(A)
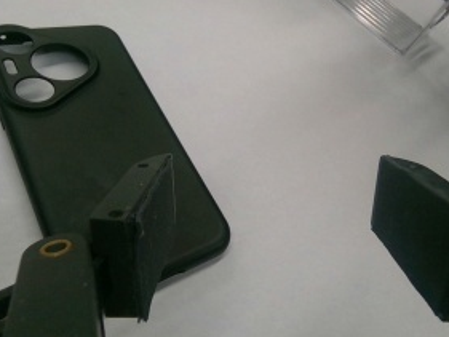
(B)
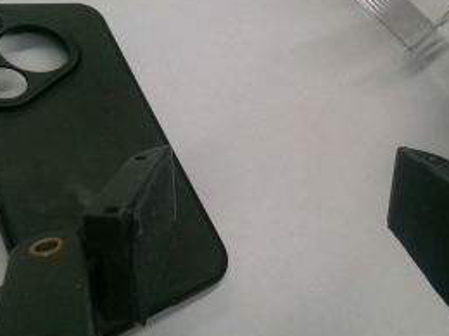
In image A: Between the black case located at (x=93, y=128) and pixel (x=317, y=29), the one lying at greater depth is pixel (x=317, y=29).
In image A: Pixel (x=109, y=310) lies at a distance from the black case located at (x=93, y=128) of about 126mm.
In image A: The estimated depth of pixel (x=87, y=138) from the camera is 177mm.
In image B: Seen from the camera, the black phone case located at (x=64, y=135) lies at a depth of 166mm.
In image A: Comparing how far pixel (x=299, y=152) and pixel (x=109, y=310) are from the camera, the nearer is pixel (x=109, y=310).
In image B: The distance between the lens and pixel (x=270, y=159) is 218mm.
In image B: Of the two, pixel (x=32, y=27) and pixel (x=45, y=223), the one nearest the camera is pixel (x=45, y=223).
